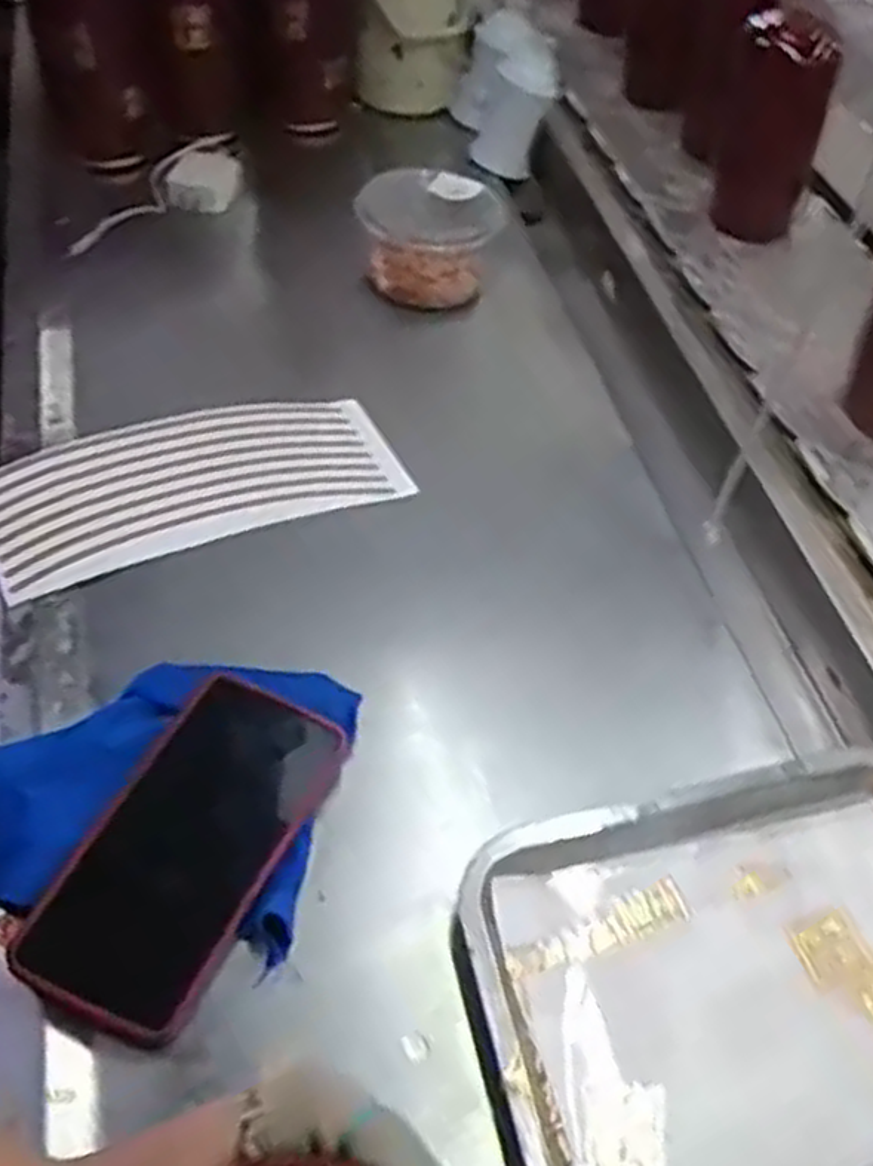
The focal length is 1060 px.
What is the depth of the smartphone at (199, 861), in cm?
49.4
